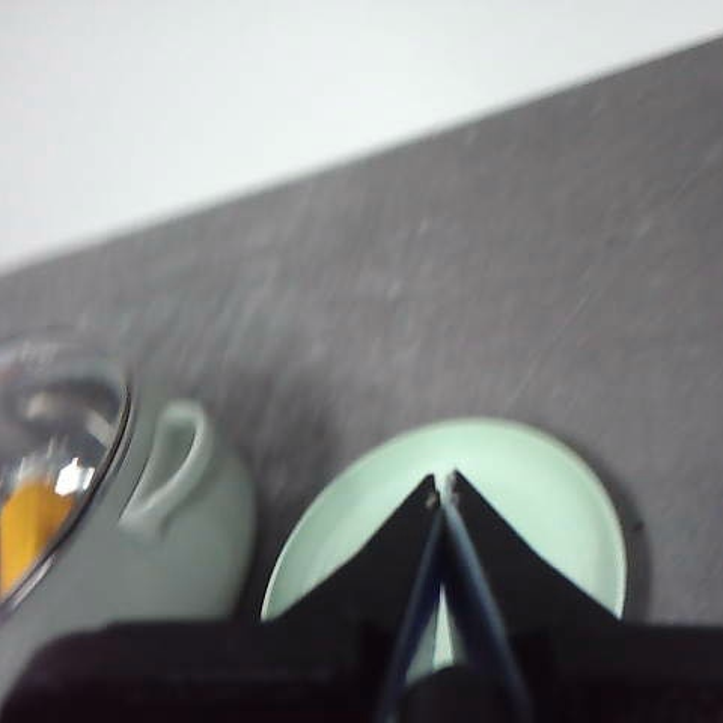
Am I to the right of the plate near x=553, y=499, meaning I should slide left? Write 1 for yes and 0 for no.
0
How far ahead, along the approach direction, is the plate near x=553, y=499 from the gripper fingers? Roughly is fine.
21 cm or so.
